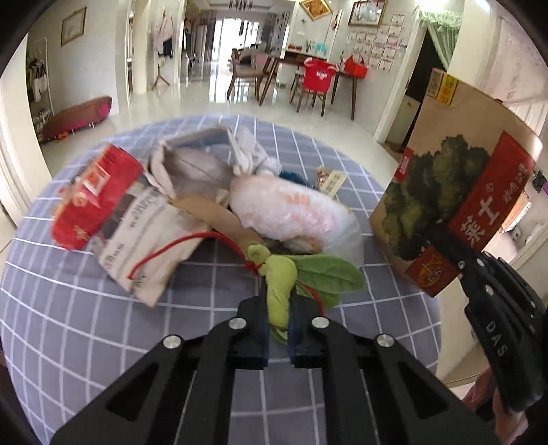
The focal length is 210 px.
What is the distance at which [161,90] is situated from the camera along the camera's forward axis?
2744 mm

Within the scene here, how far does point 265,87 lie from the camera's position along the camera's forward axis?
230.8 cm

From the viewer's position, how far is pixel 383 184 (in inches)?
65.19

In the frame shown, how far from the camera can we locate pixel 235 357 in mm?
62

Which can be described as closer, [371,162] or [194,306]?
[194,306]

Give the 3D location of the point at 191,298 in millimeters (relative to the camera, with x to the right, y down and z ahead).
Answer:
(-56, 47, 127)

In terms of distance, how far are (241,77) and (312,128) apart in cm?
126.2

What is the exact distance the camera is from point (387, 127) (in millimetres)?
2230

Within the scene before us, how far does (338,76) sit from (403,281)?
3.784m

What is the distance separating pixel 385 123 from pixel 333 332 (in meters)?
2.868

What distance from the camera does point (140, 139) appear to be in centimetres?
26.0

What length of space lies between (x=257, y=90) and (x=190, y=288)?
123.22 inches

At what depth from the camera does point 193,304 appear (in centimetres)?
12.5

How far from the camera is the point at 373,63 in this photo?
2.008 meters

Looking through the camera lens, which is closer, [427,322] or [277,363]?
[277,363]

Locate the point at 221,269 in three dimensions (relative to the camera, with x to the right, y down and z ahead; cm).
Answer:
(-3.9, 3.0, 14.6)

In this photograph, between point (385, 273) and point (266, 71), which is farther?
point (266, 71)

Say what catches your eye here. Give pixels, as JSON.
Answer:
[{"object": "green plush toy", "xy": [279, 284]}, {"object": "grey checked tablecloth", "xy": [86, 325]}, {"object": "red cord", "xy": [176, 242]}]
